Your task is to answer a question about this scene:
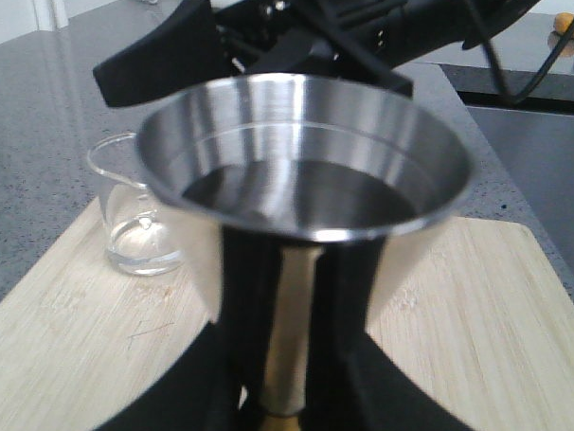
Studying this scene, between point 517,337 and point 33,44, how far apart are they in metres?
0.710

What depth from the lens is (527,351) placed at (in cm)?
21.9

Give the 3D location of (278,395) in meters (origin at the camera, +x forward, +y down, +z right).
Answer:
(0.081, 0.030, -0.002)

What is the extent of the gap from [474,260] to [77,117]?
0.382 m

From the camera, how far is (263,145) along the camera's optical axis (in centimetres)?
8.8

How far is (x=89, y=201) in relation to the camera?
33.2 centimetres

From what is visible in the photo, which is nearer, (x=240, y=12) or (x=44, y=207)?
(x=240, y=12)

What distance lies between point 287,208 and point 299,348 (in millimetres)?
30

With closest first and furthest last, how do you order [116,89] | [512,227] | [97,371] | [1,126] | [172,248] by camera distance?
[97,371], [116,89], [172,248], [512,227], [1,126]

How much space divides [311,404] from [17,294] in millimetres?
194

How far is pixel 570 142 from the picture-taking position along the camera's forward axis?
0.771 metres

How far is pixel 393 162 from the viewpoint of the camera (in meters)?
0.081

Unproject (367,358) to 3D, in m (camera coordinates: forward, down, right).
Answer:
(0.083, 0.025, 0.014)

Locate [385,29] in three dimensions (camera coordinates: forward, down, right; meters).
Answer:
(0.227, -0.091, 0.049)

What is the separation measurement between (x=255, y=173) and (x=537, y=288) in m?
0.223

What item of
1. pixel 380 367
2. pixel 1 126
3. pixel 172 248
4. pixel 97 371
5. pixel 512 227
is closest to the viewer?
pixel 380 367

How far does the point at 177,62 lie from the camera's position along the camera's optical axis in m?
0.236

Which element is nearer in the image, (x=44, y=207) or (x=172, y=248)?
(x=172, y=248)

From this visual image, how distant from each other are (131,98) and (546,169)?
77.0 cm

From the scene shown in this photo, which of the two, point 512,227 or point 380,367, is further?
point 512,227

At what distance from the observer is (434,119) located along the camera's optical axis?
0.239ft

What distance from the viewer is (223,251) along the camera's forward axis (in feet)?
0.172

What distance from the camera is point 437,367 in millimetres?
208
